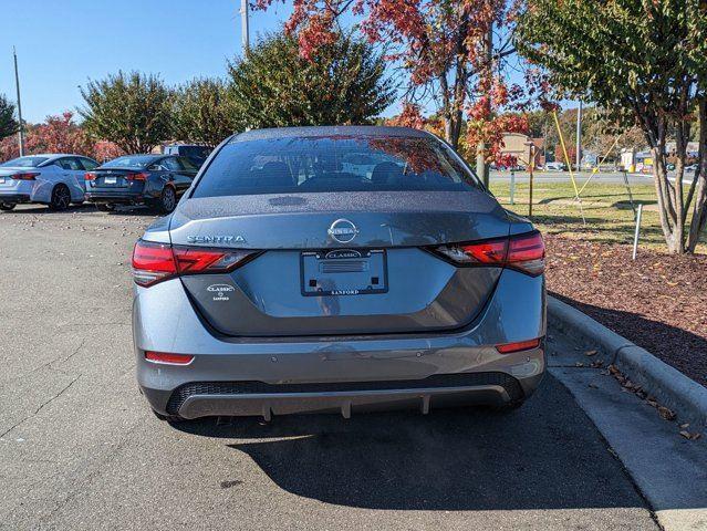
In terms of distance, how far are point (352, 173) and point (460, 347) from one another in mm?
1197

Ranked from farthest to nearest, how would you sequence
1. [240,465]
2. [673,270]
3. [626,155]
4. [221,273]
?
[626,155] > [673,270] > [240,465] > [221,273]

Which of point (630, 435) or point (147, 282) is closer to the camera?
point (147, 282)

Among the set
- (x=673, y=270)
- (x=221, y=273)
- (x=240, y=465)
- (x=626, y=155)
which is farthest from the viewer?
(x=626, y=155)

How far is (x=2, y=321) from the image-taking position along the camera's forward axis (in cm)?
623

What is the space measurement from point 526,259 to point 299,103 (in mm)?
14319

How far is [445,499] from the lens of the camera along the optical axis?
3012 millimetres

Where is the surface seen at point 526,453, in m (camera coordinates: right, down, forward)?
(0.92, 1.00, 3.47)

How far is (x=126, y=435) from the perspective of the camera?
3.68m

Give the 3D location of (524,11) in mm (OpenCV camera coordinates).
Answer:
(2484, -3678, 9422)

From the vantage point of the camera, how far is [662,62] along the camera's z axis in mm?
7219

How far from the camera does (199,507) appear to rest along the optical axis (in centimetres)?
296

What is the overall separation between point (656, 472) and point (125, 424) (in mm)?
2905

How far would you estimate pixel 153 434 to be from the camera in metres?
3.70

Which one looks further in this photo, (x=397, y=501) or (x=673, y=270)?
(x=673, y=270)

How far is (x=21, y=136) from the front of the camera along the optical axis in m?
42.6

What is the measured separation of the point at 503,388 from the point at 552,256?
6378mm

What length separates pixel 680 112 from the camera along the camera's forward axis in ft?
25.1

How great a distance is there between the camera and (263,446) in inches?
141

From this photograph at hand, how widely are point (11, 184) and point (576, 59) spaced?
50.1ft

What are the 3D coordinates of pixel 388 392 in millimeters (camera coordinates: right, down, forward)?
(155, 555, 2850)

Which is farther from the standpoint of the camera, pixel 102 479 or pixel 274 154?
pixel 274 154

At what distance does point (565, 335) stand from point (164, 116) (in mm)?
25386
